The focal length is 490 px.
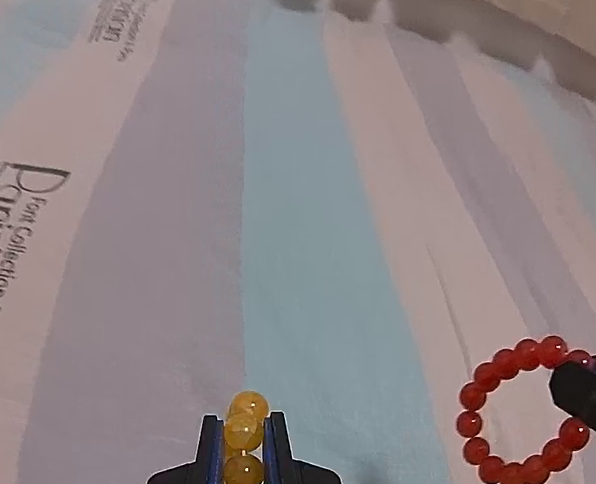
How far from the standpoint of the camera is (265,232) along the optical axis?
1.548 ft

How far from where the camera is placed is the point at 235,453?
0.114 m

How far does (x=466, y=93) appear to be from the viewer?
3.058 ft

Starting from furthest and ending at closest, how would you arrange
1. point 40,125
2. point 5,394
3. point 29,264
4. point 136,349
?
point 40,125
point 29,264
point 136,349
point 5,394

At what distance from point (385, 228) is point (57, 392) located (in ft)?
1.230

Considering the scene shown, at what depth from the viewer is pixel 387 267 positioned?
1.586 ft

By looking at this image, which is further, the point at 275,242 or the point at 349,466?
the point at 275,242

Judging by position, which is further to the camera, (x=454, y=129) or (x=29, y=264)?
(x=454, y=129)

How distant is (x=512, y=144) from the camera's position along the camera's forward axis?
83.7 cm

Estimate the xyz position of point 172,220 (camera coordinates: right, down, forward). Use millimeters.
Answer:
(-118, -22, 452)

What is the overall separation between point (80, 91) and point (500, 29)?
1.037 metres

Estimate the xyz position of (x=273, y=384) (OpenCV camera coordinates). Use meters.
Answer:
(-0.017, 0.103, 0.343)

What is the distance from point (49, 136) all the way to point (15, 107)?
96 millimetres

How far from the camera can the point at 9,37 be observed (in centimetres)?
68.9

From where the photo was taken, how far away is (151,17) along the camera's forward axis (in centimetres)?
81.3

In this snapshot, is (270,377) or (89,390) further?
(270,377)

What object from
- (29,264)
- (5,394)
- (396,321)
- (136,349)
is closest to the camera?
(5,394)

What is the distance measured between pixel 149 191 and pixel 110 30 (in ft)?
1.530

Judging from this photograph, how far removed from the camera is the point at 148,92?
2.100 feet

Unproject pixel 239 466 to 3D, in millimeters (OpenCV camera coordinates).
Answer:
(-14, 55, 111)

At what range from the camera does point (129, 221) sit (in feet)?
1.429

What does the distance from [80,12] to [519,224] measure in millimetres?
824

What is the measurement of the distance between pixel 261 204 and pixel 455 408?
0.277m
